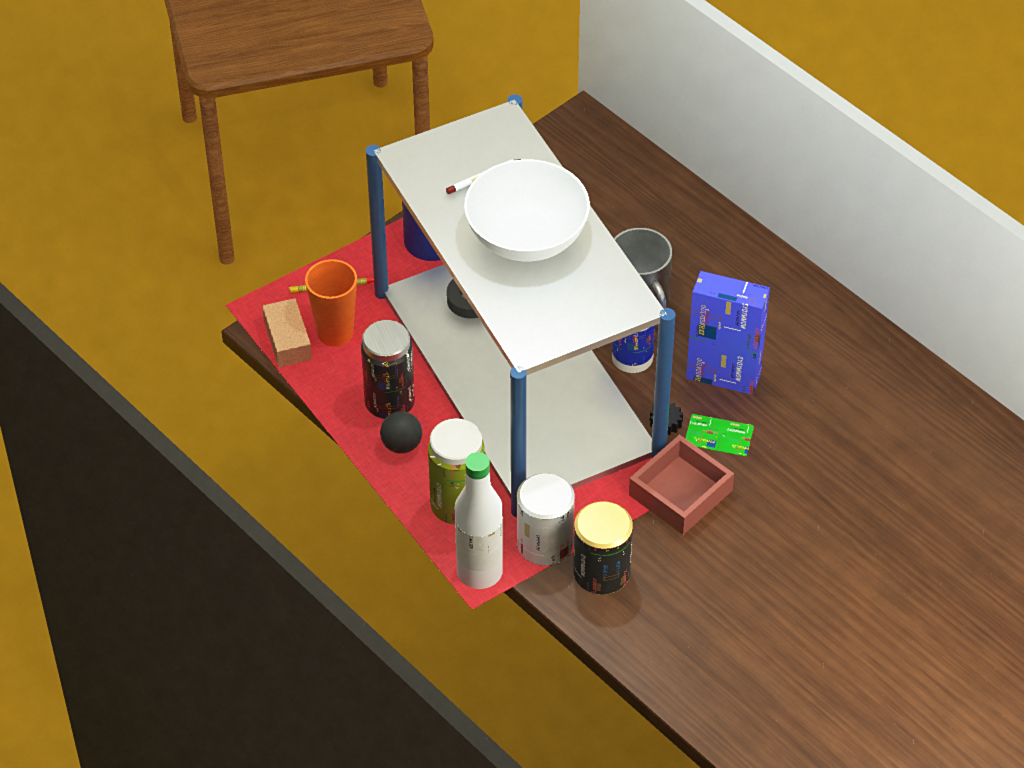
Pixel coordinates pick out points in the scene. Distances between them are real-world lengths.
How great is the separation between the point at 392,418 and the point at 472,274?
0.866 ft

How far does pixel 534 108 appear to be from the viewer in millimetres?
5374

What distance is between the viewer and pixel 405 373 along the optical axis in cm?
368.9

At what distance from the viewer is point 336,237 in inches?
203.21

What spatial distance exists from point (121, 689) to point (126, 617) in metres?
0.243

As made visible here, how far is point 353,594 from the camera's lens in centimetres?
464.8

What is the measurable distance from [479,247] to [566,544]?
40.0 cm

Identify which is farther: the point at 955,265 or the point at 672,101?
the point at 672,101

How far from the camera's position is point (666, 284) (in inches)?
150.51

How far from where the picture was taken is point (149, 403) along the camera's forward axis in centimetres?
491.1

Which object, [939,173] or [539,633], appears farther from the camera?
[539,633]

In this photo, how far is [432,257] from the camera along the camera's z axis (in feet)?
12.900

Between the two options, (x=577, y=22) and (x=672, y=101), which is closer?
(x=672, y=101)

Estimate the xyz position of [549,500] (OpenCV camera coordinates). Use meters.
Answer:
(0.048, 0.149, 3.530)

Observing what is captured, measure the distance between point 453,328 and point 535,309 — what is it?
14.26 inches

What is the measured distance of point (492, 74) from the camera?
5434mm

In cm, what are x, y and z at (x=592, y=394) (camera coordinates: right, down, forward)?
(11.0, 1.4, 376.6)
